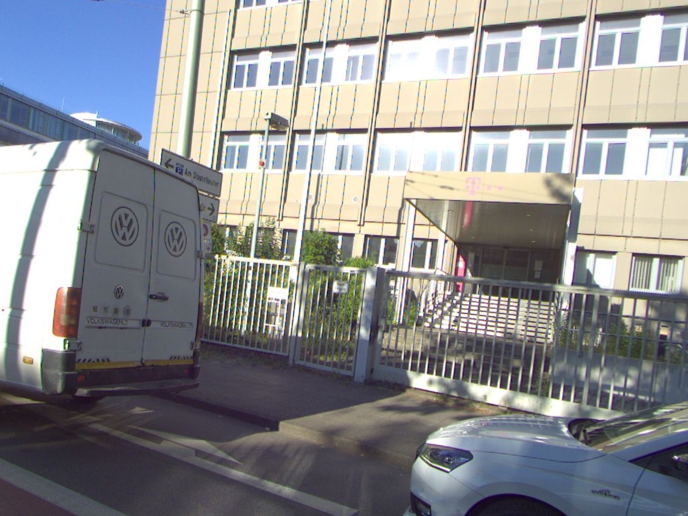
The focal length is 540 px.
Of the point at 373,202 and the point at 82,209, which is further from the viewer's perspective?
the point at 373,202

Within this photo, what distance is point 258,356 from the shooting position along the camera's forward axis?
10.7 meters

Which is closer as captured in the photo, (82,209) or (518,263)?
(82,209)

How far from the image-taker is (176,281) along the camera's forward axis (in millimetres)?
5395

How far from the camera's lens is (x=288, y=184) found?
30.1 meters

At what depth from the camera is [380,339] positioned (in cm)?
970

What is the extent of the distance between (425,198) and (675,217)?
42.3 feet

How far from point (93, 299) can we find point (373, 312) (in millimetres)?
5908

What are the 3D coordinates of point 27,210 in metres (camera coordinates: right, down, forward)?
(-2.76, -0.41, 4.51)

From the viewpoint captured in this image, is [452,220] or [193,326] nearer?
[193,326]

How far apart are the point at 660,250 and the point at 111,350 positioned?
80.1 feet

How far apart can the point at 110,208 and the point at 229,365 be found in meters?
5.61

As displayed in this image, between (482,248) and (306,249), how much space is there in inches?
328

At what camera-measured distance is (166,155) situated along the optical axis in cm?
986

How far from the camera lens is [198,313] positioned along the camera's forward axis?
225 inches

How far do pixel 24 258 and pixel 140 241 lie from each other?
0.99 m

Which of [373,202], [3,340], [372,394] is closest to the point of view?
[3,340]

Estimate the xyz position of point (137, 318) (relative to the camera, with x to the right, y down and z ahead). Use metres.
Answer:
(-1.93, 0.54, 4.87)

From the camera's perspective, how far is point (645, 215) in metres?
24.3

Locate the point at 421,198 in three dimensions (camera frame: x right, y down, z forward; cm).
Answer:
(233, -174, 1720)

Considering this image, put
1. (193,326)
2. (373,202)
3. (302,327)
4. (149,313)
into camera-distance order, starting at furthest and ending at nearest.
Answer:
(373,202) > (302,327) > (193,326) > (149,313)

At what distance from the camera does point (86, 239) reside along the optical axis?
432cm

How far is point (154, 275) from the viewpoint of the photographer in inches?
201
